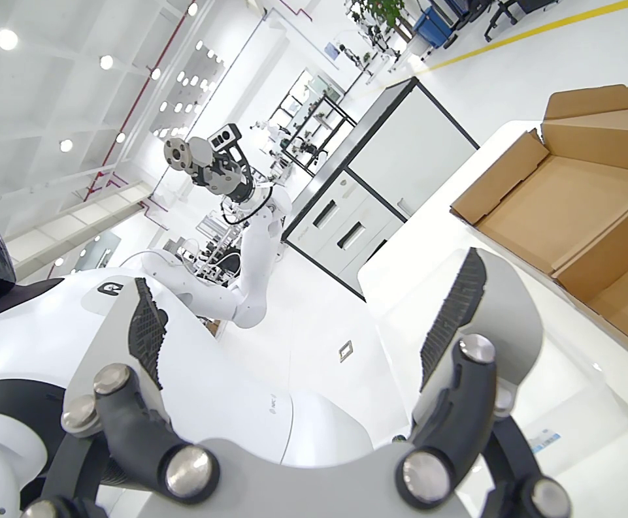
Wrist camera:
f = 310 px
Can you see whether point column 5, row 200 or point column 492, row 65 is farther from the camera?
point column 5, row 200
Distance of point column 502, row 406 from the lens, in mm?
72
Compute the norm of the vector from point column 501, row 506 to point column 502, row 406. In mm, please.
20
